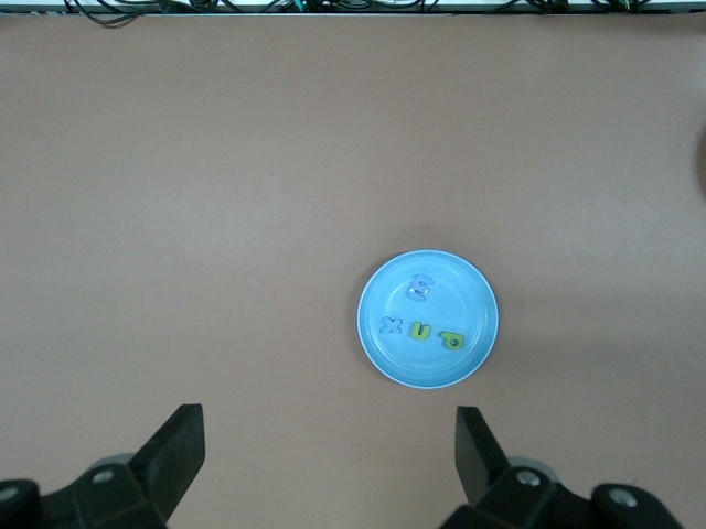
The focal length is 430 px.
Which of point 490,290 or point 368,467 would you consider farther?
point 368,467

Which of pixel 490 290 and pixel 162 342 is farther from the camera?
pixel 162 342

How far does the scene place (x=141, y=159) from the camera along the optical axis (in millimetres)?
647

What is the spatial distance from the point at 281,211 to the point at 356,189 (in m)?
0.12

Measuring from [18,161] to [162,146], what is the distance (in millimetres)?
228

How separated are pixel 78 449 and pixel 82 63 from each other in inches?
23.48

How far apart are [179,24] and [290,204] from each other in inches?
12.61

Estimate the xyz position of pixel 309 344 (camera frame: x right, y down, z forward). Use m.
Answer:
(-0.071, 0.113, 0.645)

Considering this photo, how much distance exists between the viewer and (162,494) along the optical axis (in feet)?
0.39

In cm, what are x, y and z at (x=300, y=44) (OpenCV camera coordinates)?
(-8.3, -33.5, 63.3)

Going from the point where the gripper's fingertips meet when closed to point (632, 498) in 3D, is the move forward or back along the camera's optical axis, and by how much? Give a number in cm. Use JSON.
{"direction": "back", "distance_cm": 7.1}

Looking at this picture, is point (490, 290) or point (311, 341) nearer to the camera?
point (490, 290)

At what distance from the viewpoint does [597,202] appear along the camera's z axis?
0.62 m

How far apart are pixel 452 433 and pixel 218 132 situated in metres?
0.57

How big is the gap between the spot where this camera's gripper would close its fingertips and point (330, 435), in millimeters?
519

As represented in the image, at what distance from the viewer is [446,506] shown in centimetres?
64.1

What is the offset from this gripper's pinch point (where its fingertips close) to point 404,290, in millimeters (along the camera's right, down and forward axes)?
(81, -31, 468)

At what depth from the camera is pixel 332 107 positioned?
0.63 m

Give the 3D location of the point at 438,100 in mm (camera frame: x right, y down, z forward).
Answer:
(121, -248, 628)

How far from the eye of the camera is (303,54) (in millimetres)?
634

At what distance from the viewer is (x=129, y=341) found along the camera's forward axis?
0.66m

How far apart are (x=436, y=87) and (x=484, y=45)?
93 mm

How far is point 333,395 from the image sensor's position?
645mm

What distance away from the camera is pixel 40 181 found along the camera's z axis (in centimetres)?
65.3

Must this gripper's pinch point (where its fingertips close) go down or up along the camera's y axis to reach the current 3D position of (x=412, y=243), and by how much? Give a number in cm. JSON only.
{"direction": "up", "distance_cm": 10.1}
